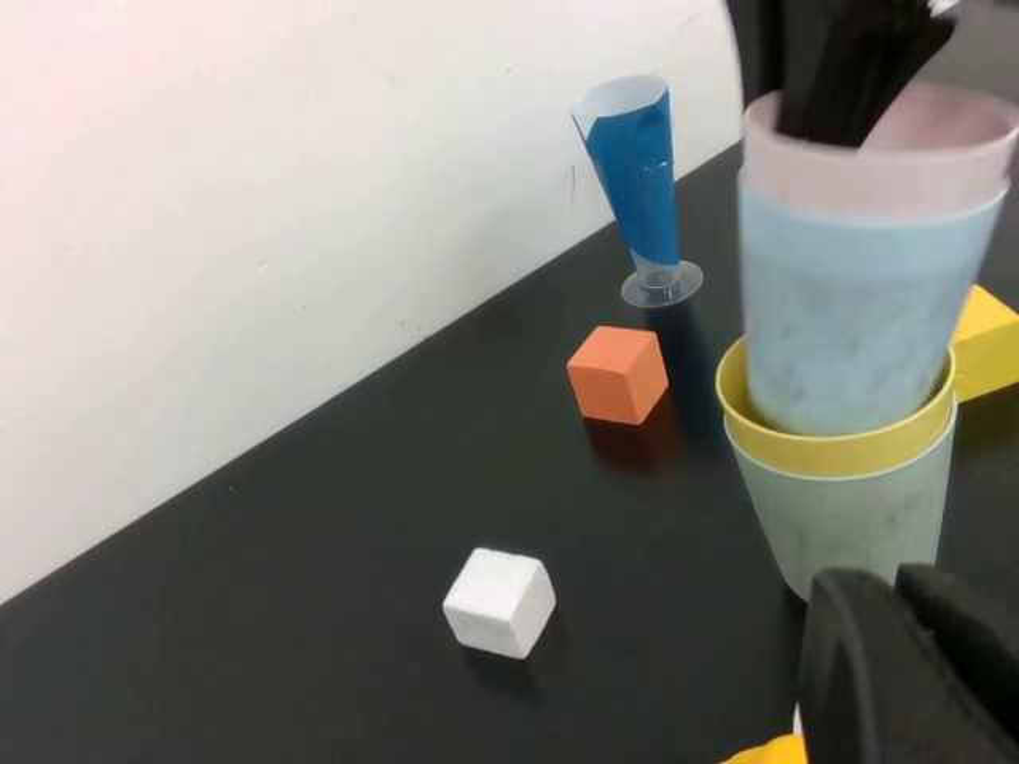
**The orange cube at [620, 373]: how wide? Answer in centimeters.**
Approximately 5.4 cm

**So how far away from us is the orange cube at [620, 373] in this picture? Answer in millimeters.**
Approximately 480 mm

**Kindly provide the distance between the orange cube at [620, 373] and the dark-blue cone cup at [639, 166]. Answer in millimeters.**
Approximately 129 mm

